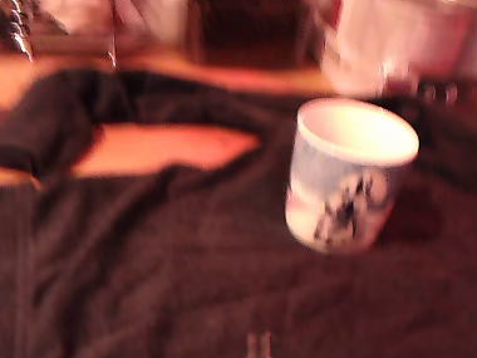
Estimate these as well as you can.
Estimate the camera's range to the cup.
36.4 centimetres
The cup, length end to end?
11.2 centimetres
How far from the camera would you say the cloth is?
33.3 centimetres
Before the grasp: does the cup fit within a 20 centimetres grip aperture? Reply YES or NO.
YES
